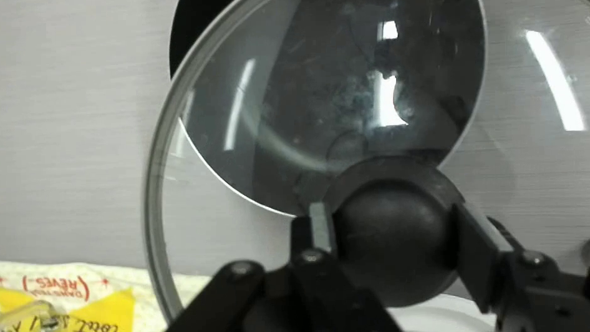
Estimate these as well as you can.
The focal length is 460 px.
1. What is the distance between the point at <537, 314> and the point at <226, 153>, measured point to point?
A: 0.169 m
B: 0.339 m
C: 0.680 m
A
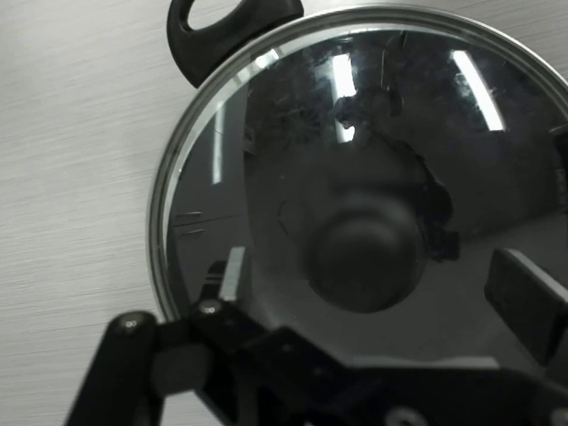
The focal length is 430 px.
2. What is the distance between the point at <96, 207> and the point at <177, 84>, measured point to point?
A: 0.133 m
B: 0.065 m
A
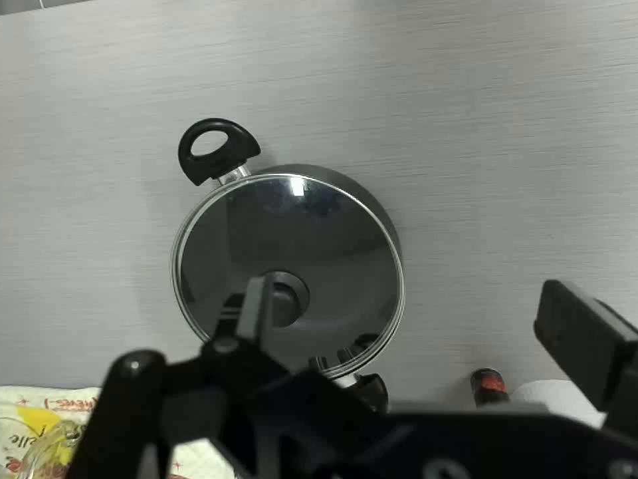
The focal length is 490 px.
3. What is the distance between the point at <121, 229> and the point at <485, 62>, measured point to point?
A: 0.290 m
B: 0.485 m
B
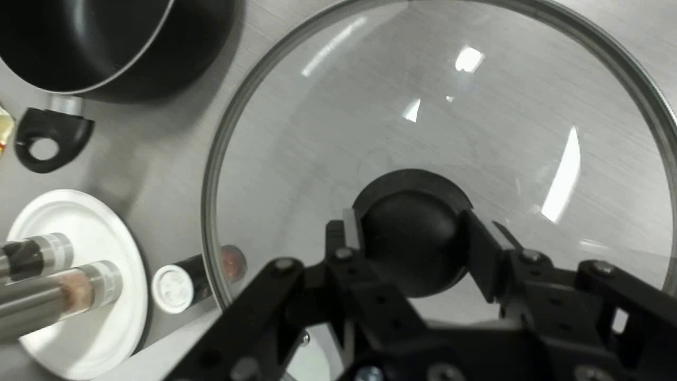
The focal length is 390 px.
4. What is the distance between the point at <498, 118> and the point at <27, 317>, measured point to point?
A: 0.464 m
B: 0.304 m
A
